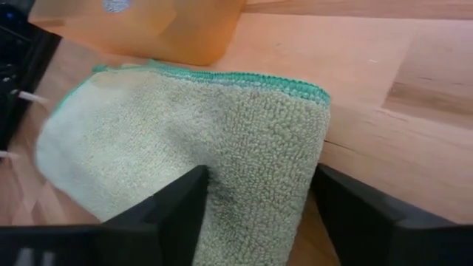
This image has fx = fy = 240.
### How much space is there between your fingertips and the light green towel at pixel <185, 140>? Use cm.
4.3

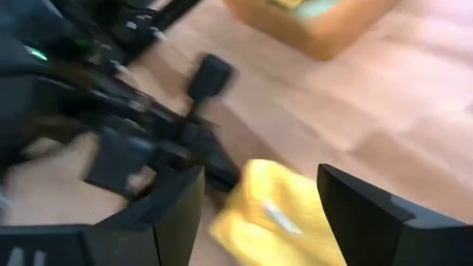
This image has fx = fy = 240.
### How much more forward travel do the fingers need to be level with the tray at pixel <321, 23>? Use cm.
17.9

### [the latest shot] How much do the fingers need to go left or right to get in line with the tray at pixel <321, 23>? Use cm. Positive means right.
+7.2

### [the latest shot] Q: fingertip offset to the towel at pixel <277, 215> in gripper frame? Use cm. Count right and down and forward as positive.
[+1.5, +6.1, +4.8]

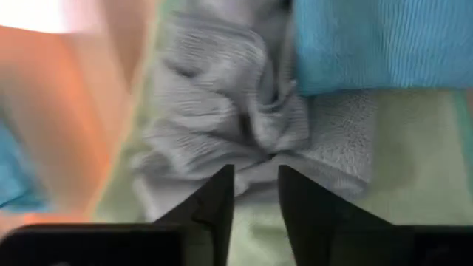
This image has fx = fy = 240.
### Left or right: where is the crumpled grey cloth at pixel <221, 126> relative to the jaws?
left

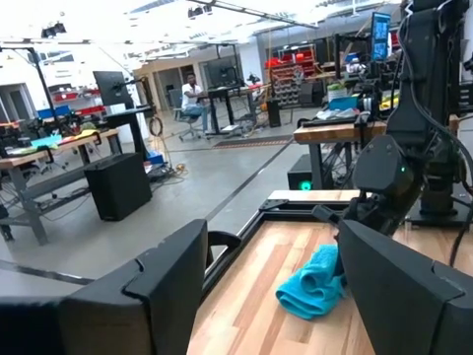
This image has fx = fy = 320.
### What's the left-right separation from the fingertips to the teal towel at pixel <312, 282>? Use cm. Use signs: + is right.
+8.1

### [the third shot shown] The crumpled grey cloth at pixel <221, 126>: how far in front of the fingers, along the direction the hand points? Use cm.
3.9

